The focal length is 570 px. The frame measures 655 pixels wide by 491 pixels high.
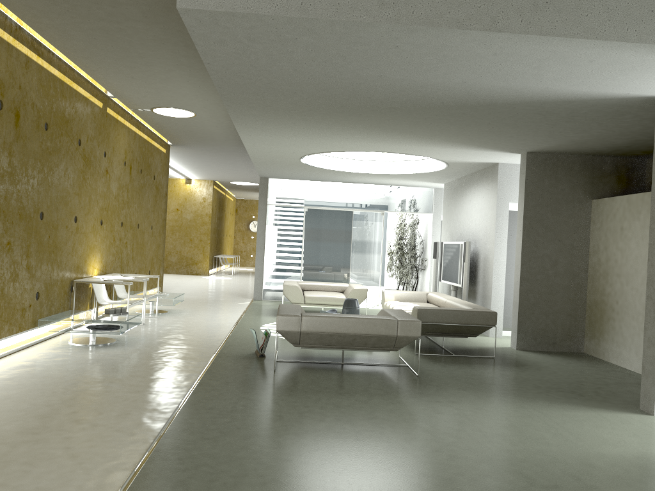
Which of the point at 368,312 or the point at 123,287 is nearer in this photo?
the point at 123,287

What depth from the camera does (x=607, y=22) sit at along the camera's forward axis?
12.0ft

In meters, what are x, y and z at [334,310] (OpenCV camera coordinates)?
(0.10, 0.99, 8.61)

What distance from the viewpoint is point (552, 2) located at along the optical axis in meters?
3.62

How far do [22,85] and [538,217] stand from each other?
21.0ft

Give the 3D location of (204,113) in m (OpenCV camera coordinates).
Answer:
(-1.98, -2.13, 9.13)

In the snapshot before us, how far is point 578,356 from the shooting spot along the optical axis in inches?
294

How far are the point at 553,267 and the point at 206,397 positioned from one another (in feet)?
17.1

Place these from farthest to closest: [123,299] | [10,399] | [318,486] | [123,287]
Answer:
[123,299] > [123,287] > [10,399] > [318,486]

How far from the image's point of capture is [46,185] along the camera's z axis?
6.43m

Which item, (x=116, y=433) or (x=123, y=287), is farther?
(x=123, y=287)

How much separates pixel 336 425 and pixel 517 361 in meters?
3.59

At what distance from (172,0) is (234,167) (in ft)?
36.3

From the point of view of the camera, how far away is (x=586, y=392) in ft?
18.0

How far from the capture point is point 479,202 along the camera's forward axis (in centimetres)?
957

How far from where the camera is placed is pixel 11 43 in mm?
5495

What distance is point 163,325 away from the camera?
8.20m

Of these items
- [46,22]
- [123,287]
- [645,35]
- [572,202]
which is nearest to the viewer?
[645,35]

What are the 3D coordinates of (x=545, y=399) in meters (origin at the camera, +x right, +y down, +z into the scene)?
(1.97, 1.39, 5.12)

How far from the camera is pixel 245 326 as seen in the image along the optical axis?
28.1 feet

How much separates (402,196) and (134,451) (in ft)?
32.7

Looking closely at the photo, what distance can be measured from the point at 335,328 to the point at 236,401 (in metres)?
1.48

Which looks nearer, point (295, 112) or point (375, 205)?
point (295, 112)
